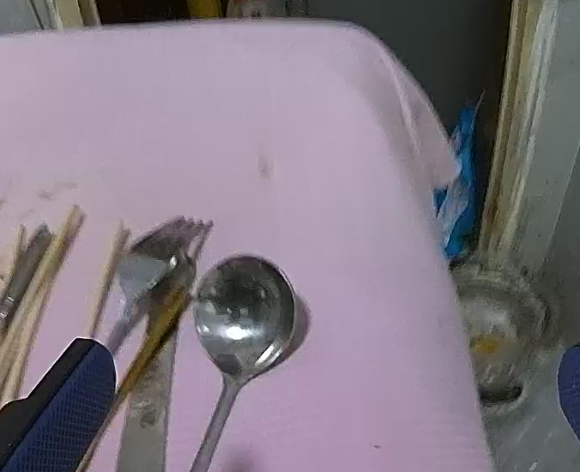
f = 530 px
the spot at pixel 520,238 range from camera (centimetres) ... 102.8
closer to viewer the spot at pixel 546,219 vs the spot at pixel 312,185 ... spot at pixel 312,185
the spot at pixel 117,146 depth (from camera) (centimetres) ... 32.8
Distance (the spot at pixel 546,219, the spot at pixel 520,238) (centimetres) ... 7.3
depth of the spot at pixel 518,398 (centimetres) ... 87.4
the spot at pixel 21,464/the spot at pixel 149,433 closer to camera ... spot at pixel 21,464
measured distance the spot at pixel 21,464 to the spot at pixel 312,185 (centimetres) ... 22.3
